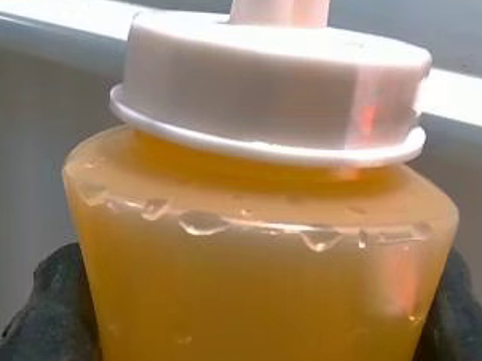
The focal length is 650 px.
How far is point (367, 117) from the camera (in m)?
0.06
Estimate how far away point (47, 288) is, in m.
0.07
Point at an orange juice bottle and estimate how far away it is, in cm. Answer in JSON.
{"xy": [264, 243], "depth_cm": 6.0}
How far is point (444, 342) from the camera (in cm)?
6.8
